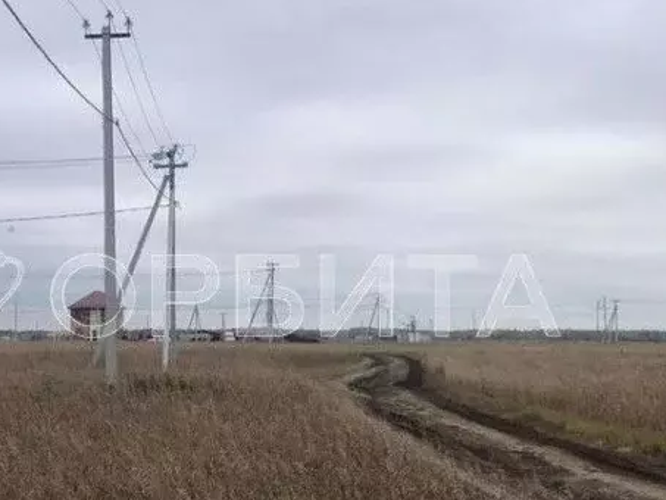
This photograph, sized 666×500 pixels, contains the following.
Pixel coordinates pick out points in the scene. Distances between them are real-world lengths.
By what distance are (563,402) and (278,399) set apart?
8.05 meters

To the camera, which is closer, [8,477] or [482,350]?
[8,477]

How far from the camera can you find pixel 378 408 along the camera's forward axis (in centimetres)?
2318

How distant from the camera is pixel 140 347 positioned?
205 ft

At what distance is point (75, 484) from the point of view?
7260 millimetres

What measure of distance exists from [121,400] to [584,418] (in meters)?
8.62

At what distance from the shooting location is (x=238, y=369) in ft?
96.3

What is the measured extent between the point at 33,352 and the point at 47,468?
4591 cm

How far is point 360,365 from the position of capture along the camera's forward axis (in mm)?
50166

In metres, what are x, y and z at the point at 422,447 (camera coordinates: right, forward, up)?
(1.19, 13.74, -2.68)

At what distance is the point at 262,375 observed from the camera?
2570cm

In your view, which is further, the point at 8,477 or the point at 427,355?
the point at 427,355

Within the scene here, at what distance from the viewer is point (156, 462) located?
8221 mm

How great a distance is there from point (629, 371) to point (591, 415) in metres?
15.2

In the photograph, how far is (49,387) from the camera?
62.8 ft

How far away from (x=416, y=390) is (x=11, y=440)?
2301 centimetres

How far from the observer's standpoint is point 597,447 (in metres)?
15.9

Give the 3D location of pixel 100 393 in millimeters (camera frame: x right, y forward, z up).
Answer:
(-4248, 18089, -2634)

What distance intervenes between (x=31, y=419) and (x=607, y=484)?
22.1 feet

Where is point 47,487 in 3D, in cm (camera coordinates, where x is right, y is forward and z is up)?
(-206, 707, -172)
